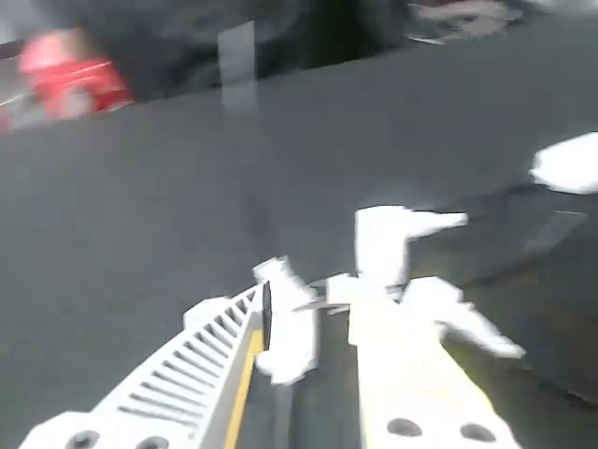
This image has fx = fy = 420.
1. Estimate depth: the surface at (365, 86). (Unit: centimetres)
41.9 cm
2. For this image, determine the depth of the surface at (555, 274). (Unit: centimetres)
27.6 cm
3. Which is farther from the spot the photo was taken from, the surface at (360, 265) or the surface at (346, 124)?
The surface at (346, 124)
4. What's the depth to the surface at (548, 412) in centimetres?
23.3 cm
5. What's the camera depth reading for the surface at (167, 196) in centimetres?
38.6 cm
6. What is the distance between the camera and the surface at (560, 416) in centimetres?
23.1 cm
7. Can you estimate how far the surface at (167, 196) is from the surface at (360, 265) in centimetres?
19.0 cm
